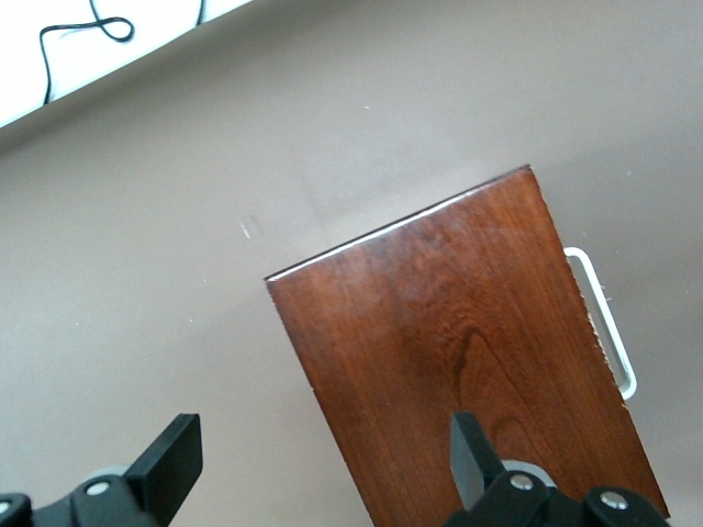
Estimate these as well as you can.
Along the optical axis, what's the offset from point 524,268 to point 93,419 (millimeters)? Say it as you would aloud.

two hundred ninety-three millimetres

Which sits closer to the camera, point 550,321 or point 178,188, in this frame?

point 550,321

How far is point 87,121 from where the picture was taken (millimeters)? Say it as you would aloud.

six hundred fourteen millimetres

